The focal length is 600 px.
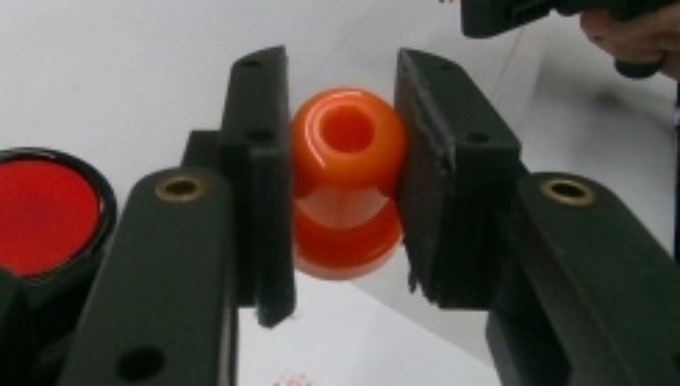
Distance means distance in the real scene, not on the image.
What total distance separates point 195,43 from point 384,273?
169 mm

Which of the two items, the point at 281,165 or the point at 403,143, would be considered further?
the point at 403,143

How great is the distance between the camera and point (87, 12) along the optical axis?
1.057 feet

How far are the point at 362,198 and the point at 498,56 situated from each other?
0.315m

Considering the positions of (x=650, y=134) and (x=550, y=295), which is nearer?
(x=550, y=295)

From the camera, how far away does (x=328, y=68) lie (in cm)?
33.7

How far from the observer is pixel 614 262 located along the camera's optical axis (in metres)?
0.065

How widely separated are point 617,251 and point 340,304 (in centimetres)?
17.5

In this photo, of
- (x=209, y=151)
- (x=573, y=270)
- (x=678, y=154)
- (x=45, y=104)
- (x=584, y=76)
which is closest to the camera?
(x=573, y=270)

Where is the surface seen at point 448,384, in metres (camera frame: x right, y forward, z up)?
(0.038, 0.223, -0.068)

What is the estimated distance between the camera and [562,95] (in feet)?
1.215

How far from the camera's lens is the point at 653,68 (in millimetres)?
335

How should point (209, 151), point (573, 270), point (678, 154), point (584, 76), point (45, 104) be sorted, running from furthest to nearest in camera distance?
point (584, 76), point (678, 154), point (45, 104), point (209, 151), point (573, 270)

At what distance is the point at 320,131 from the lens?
3.83 inches

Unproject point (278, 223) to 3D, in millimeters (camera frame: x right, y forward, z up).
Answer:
(-8, 81, -4)

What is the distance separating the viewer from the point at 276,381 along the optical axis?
0.683 feet

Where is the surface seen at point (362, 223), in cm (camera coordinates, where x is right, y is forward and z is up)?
(0.4, 10.4, -0.5)

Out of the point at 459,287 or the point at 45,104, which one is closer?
the point at 459,287

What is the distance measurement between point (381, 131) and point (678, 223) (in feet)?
0.910

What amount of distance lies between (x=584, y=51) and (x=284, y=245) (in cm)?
39.1

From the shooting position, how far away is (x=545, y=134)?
340 millimetres

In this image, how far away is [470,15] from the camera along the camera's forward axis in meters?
0.262

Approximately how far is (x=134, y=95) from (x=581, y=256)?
0.259 metres
